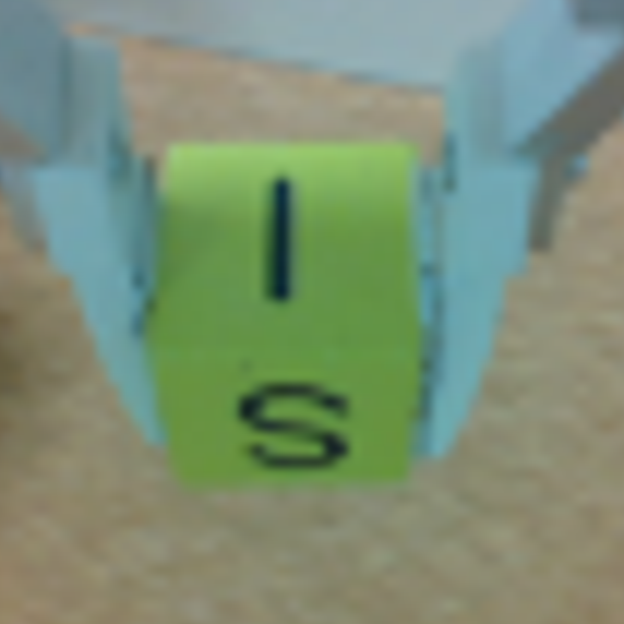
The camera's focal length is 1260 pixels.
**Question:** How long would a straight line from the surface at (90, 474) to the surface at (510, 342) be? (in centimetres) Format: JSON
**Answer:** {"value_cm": 14.0}

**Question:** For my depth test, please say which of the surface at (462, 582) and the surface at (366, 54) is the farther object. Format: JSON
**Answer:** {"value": "surface at (366, 54)"}

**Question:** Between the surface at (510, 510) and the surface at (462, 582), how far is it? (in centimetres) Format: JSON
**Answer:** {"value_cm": 2.7}

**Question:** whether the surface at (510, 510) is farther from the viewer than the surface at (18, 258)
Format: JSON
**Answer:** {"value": false}

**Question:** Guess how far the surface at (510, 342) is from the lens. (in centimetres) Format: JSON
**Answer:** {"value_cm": 40.5}

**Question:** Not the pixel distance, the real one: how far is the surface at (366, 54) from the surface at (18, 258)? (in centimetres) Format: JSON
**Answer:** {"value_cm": 14.4}

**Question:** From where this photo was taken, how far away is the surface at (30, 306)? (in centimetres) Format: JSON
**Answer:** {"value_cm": 43.7}

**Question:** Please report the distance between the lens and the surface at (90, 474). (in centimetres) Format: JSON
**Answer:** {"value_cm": 39.8}

